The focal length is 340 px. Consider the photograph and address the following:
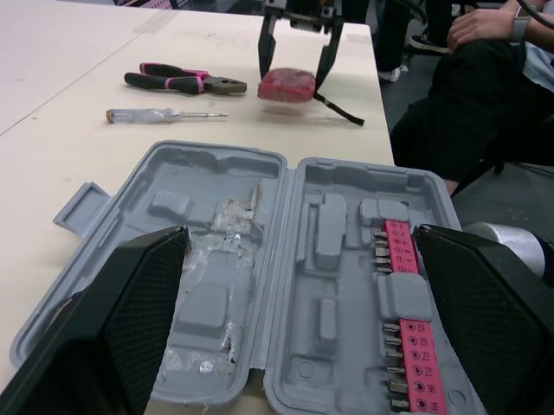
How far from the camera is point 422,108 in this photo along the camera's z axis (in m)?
0.87

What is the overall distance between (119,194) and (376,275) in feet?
0.62

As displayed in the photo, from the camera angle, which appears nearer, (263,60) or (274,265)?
(274,265)

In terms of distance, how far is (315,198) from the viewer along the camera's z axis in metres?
0.27

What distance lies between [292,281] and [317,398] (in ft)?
0.22

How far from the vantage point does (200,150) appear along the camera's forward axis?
0.30 meters

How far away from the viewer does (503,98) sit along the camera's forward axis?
0.82 meters

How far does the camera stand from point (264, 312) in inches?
7.54

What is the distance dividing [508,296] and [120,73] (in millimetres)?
517

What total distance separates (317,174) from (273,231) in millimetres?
77

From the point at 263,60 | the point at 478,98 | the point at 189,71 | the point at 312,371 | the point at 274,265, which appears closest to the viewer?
the point at 312,371

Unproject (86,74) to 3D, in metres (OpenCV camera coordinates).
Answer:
(-0.258, -0.183, 0.461)

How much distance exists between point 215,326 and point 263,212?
0.09 meters

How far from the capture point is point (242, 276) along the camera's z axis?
21.9 centimetres

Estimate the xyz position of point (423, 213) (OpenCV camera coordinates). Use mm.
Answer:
(114, 4, 264)

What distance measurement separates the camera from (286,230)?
0.777 ft

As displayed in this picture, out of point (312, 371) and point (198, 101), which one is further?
point (198, 101)

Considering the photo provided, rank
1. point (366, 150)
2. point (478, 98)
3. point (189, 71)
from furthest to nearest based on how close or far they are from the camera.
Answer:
point (478, 98) → point (189, 71) → point (366, 150)

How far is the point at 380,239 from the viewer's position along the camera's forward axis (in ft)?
0.78

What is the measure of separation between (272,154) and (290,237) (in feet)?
0.31

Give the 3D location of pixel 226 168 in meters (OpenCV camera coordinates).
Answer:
(-0.044, -0.035, 0.297)

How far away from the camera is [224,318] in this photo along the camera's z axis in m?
0.20

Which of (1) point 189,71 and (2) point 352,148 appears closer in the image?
(2) point 352,148
